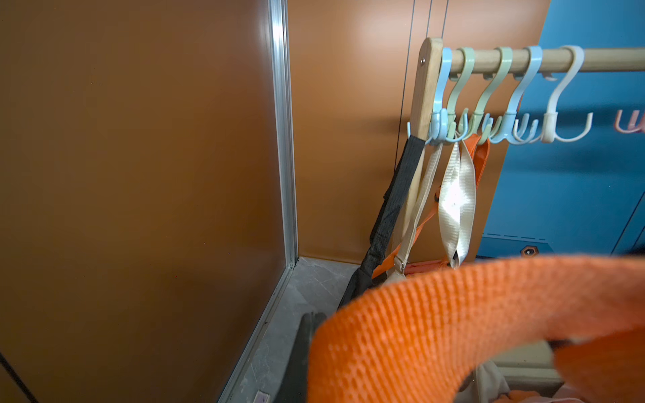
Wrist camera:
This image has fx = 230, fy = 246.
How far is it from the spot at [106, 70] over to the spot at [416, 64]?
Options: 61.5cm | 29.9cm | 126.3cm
61.5cm
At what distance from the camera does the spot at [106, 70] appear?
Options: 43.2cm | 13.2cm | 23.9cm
23.9cm
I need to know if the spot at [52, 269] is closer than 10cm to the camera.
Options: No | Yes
No
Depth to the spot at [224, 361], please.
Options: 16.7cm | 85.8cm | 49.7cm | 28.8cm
49.7cm
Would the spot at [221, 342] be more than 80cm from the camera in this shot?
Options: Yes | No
No
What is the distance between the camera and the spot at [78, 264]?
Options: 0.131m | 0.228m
0.228m
